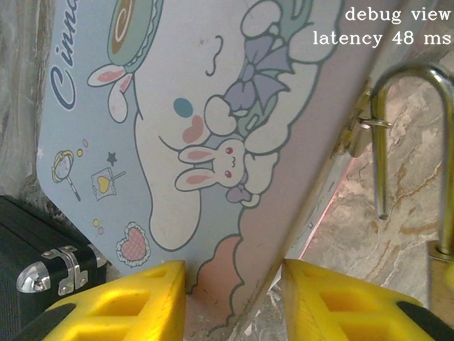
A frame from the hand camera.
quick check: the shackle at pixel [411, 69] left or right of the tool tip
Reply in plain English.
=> For the shackle at pixel [411, 69], it's right.
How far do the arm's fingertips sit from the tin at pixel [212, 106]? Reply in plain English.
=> Estimated at 2.2 in.
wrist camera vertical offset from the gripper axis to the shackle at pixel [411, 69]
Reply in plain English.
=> That's 2.6 in up, gripper frame.
